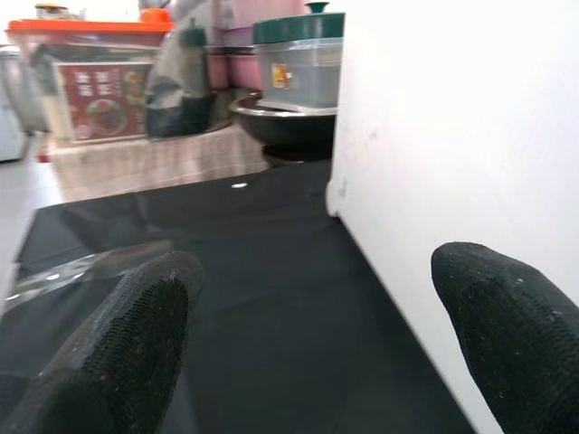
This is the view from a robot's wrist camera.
In the comparison between pixel (477, 354) and pixel (46, 34), the closer to the camera is pixel (477, 354).
In the comparison between pixel (549, 293) and pixel (23, 77), the closer to the camera is pixel (549, 293).
In the comparison between pixel (188, 25) and pixel (261, 345), the closer to the camera is pixel (261, 345).
As far as I can tell, pixel (268, 395) is 26.4 cm from the camera.
Pixel (23, 77) and pixel (268, 395) are 105.6 cm apart.
